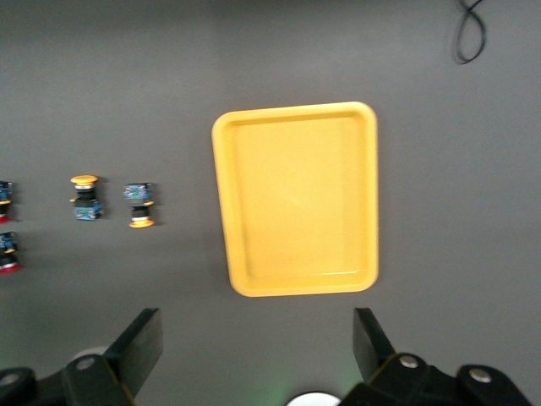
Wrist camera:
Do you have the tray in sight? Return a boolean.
True
